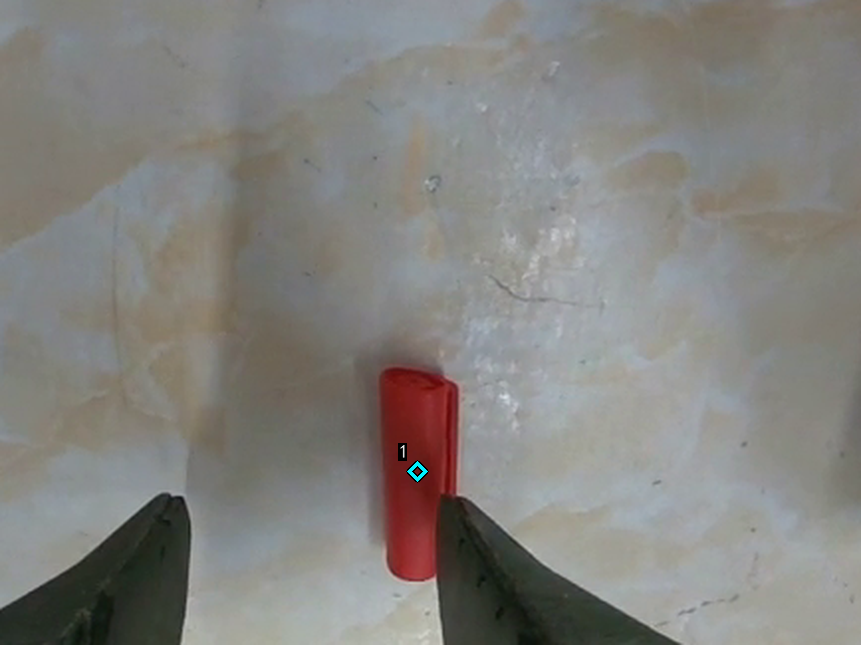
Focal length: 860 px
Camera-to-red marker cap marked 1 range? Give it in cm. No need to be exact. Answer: 16
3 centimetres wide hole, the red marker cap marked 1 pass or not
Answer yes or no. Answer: Yes
